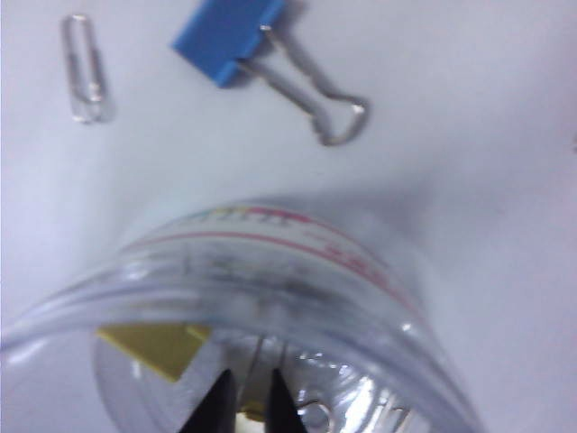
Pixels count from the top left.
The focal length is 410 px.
<question>Find the depth of the paperclip at <87, 89>. Give it in cm.</question>
<answer>approximately 11.0 centimetres</answer>
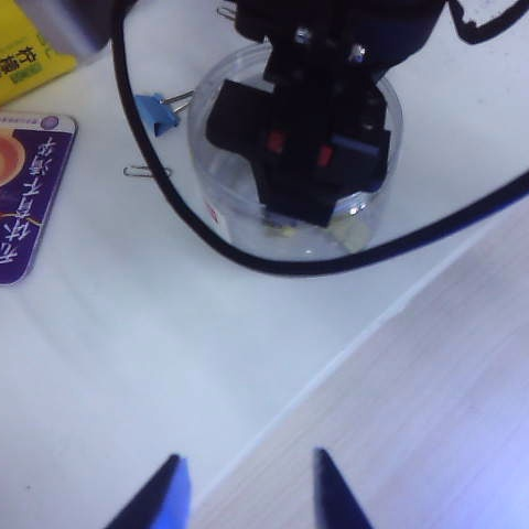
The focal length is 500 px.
<question>Find the depth of the purple card at <2, 164>. Give it in cm.</question>
<answer>approximately 28.8 centimetres</answer>
